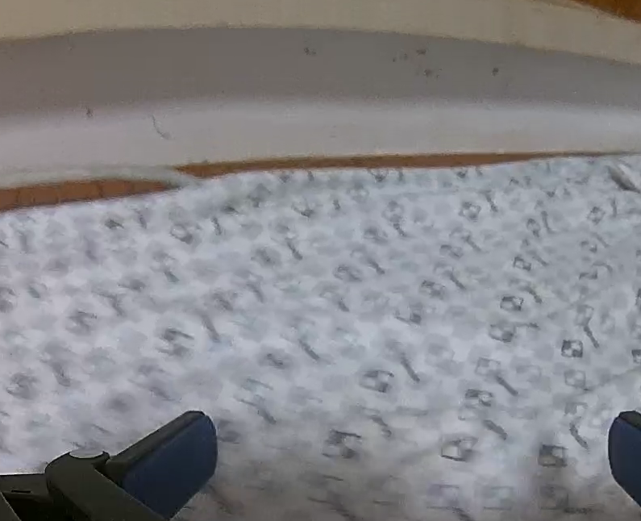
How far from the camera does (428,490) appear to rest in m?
0.158

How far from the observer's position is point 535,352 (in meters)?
0.209

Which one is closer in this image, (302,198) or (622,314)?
(622,314)

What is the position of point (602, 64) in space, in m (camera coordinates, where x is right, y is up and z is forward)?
(0.205, 0.147, 0.395)

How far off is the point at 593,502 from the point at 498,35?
0.810ft

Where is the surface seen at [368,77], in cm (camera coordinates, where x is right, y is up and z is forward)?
(2.6, 10.6, 33.7)

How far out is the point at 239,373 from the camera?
18.9 cm

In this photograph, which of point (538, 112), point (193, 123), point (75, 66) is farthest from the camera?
point (538, 112)

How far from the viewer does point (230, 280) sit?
0.739 feet

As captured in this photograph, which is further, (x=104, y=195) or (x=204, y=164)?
(x=204, y=164)

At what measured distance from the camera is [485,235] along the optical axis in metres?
0.276

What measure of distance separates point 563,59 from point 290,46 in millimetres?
200

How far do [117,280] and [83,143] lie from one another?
0.371 ft

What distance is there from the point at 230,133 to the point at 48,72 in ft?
0.347

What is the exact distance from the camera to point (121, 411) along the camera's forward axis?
0.556 ft

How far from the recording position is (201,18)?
240mm

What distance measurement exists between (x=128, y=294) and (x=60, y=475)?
0.124 metres

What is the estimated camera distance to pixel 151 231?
23.8 cm

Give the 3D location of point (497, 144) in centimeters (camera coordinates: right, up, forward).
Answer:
(12.1, 8.1, 39.9)

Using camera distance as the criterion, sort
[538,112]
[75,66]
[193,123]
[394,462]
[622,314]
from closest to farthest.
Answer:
1. [394,462]
2. [622,314]
3. [75,66]
4. [193,123]
5. [538,112]

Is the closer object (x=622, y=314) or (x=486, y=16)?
(x=622, y=314)

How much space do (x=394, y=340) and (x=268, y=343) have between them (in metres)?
0.044

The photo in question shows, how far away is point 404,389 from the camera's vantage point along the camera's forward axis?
0.625 ft
